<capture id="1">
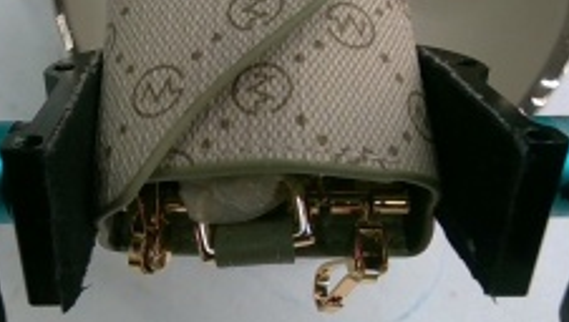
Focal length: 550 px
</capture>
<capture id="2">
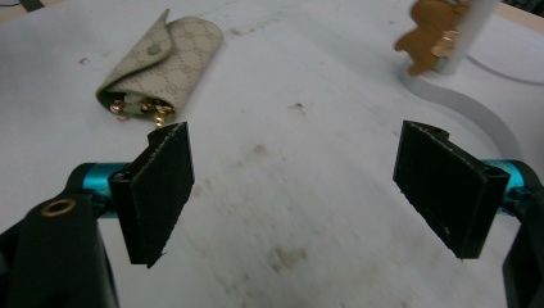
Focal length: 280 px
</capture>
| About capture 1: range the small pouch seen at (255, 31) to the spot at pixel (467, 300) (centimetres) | 16.3 |
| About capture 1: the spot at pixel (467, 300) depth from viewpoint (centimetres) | 21.3 |
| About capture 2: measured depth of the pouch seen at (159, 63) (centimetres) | 21.2 |
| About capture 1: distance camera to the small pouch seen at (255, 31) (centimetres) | 8.4 |
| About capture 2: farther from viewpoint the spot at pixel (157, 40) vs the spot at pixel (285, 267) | spot at pixel (157, 40) |
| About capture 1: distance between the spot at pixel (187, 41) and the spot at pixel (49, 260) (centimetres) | 3.9 |
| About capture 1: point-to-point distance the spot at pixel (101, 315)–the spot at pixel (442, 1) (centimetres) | 14.4 |
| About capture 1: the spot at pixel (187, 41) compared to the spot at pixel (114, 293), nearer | spot at pixel (187, 41) |
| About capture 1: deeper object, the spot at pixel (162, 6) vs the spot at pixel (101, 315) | spot at pixel (101, 315) |
